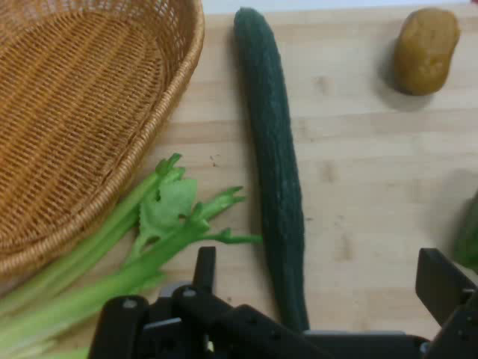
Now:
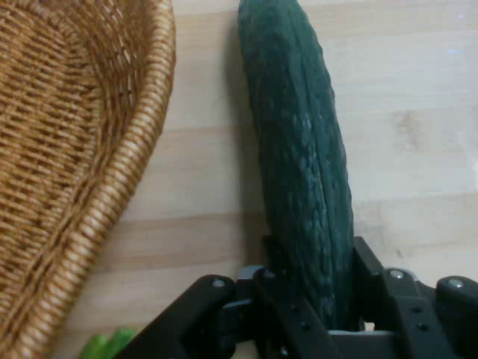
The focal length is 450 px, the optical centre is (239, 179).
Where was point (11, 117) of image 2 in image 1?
[118, 71]
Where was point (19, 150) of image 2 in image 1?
[122, 87]
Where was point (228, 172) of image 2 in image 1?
[227, 101]
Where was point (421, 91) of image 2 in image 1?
[329, 67]
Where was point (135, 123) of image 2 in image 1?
[188, 55]
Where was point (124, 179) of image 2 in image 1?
[183, 76]
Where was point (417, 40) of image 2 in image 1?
[329, 42]
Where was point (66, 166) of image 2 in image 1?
[146, 95]
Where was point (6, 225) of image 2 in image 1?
[117, 119]
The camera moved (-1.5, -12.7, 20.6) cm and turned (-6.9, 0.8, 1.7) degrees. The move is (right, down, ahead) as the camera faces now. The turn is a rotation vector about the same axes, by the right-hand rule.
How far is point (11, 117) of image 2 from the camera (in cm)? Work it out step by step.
Match in image 1: (118, 71)
Lens distortion: small
Corrected for the turn = (118, 71) rotated by (6.9, -0.8, -1.7) degrees = (103, 15)
Parallax in y = 15 - 117 = -102 px
Pixels from centre = 15 - 179 = -164 px
Depth = (focal length * move down - pixels from centre * move ahead) / parallax = (450 * (-12.7) - (-164) * 20.6) / (-102) = (-5715 - (-3378.4)) / (-102) = -2336.6 / (-102) = 22.9 cm
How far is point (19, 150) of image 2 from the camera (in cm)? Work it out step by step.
Match in image 1: (122, 87)
Lens distortion: small
Corrected for the turn = (122, 87) rotated by (6.9, -0.8, -1.7) degrees = (108, 32)
Parallax in y = 32 - 150 = -118 px
Pixels from centre = 32 - 179 = -147 px
Depth = (focal length * move down - pixels from centre * move ahead) / parallax = (450 * (-12.7) - (-147) * 20.6) / (-118) = (-5715 - (-3028.2)) / (-118) = -2686.8 / (-118) = 22.8 cm
